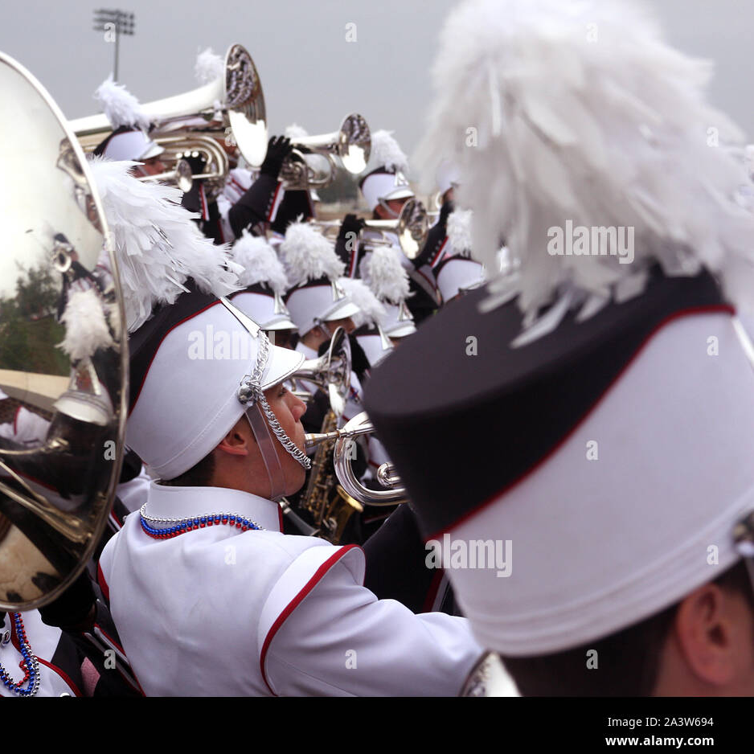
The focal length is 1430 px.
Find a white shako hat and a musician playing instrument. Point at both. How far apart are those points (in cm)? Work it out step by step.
White shako hat: at (182, 326), depth ≈ 238.9 cm
Musician playing instrument: at (228, 525), depth ≈ 232.6 cm
Difference in the image plane ≈ 33.6 cm
Depth difference = 238.9 − 232.6 = 6.3 cm
Distance = √(difference in the image plane² + depth difference²) = √(33.6² + 6.3²) = 34.2 cm
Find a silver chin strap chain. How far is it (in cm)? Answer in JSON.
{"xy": [259, 399], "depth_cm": 239.4}
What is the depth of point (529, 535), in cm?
154.8
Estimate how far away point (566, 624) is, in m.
1.54
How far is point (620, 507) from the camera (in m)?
1.51
